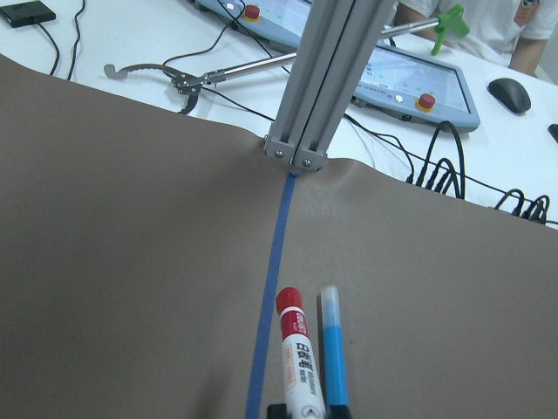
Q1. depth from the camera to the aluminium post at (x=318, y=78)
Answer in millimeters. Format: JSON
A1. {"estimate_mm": 372}

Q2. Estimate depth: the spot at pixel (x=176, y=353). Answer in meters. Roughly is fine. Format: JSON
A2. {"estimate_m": 0.29}

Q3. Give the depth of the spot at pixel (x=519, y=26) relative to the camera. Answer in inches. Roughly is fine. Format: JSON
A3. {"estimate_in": 50}

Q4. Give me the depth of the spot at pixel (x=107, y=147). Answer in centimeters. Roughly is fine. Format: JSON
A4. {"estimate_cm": 40}

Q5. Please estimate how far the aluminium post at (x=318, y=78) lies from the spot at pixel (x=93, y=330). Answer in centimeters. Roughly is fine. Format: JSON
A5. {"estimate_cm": 28}

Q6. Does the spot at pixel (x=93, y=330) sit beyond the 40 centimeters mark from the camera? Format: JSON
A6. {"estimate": false}

